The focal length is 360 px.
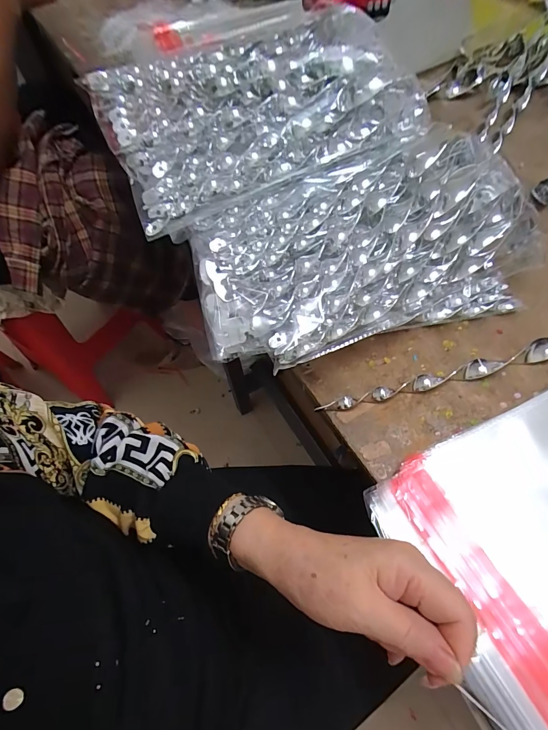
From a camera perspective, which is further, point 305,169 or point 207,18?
point 207,18

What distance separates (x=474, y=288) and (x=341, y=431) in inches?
7.86

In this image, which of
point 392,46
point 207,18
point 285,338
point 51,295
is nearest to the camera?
point 285,338

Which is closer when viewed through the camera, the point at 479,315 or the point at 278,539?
the point at 278,539

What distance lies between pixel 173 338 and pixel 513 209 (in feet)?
3.263

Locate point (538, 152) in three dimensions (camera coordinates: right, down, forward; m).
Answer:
(0.345, -0.262, 0.532)

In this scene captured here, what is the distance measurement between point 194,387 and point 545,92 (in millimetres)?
976

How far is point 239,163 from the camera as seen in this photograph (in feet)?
1.277

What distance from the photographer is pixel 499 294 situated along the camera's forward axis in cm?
37.9

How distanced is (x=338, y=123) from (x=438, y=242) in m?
0.169

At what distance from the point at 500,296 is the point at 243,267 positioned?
255 millimetres

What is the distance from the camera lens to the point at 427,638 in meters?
0.167

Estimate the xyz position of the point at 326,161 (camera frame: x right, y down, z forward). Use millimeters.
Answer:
(54, -192, 411)

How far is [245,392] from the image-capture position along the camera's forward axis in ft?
3.580

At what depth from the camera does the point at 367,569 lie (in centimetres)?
18.0

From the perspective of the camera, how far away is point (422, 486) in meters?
0.275

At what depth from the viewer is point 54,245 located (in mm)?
645

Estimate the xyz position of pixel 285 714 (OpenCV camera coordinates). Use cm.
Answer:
(1.1, 32.5, 27.6)

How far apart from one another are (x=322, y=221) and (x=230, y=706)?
45.9cm

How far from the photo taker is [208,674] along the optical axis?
0.293 m

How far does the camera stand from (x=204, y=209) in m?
0.392

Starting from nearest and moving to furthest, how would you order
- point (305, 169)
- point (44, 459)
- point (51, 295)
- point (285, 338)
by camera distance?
1. point (44, 459)
2. point (285, 338)
3. point (305, 169)
4. point (51, 295)

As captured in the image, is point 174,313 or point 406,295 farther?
point 174,313
